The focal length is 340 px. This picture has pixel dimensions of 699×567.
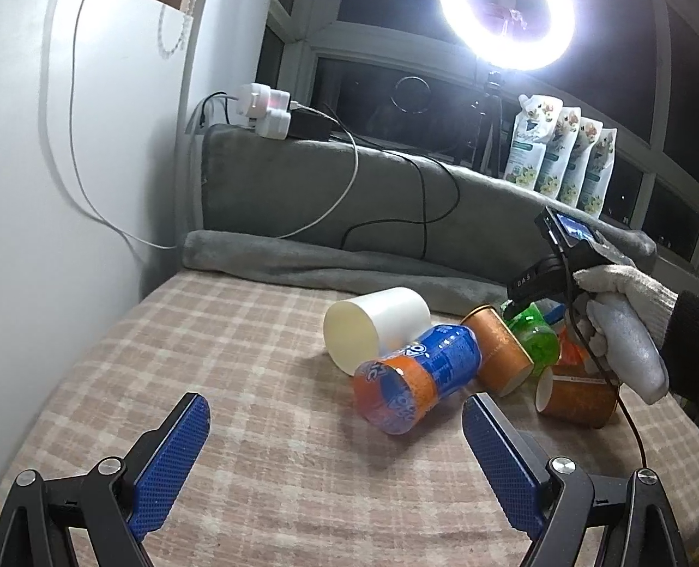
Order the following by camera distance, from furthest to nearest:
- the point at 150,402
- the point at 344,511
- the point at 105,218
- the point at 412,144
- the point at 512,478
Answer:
the point at 412,144 > the point at 105,218 > the point at 150,402 > the point at 344,511 > the point at 512,478

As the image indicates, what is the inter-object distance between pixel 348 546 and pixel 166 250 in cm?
48.2

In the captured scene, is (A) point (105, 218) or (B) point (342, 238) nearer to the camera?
(A) point (105, 218)

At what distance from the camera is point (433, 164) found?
43.7 cm

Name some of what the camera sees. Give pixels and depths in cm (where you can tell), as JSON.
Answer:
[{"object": "ring light", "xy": [506, 12]}, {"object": "checked cloth", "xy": [261, 377], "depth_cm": 28.3}, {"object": "white wall", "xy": [16, 213]}, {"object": "white cup", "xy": [375, 325], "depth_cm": 28.0}]

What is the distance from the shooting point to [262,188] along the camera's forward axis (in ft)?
1.492

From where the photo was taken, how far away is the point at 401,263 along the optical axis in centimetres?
47.0

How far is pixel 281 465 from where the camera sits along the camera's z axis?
20.5 centimetres

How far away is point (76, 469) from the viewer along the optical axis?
0.146 m

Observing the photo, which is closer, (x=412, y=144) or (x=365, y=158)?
(x=365, y=158)

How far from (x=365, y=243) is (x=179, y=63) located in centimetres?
39.2

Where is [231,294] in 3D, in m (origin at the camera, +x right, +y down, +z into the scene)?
(-0.147, 0.013, 0.403)

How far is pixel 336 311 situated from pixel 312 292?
0.138 m

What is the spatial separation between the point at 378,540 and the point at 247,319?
0.874ft

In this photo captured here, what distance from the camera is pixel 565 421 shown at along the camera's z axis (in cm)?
28.7

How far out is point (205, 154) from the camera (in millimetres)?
431

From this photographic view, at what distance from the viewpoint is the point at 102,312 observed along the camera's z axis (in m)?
0.332

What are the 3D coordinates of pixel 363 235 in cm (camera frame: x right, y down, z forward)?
(2.1, -6.9, 47.5)
